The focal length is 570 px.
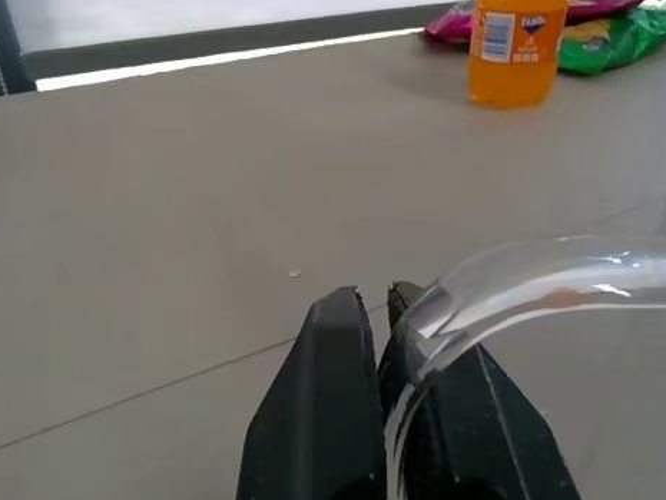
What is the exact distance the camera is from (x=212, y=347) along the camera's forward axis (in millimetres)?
197

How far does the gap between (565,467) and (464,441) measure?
11 mm

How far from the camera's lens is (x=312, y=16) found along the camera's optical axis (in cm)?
72.1

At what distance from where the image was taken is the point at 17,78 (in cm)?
58.9

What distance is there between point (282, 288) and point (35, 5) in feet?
1.754

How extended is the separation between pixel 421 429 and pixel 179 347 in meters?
0.145

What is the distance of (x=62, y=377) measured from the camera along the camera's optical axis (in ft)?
0.607

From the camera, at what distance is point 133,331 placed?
205mm

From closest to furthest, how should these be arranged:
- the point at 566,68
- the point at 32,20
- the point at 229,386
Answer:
the point at 229,386 → the point at 566,68 → the point at 32,20

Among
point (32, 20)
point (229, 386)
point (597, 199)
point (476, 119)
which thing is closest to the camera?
point (229, 386)

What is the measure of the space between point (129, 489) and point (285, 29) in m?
0.653

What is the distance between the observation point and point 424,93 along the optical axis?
441 millimetres

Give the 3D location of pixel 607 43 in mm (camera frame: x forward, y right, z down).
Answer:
(473, 227, -171)

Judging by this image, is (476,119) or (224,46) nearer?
(476,119)

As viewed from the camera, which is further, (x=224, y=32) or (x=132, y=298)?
(x=224, y=32)

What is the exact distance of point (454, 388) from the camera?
68 mm

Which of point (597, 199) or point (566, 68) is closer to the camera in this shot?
point (597, 199)

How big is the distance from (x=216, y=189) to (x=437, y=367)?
9.87 inches

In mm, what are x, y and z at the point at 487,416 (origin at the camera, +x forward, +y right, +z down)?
(65, 18, 19)

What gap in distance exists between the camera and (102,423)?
16.7 cm

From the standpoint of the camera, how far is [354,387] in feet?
0.217

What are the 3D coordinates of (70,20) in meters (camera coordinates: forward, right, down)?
(0.604, -0.281, -0.246)

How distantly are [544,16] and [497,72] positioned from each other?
0.147 ft
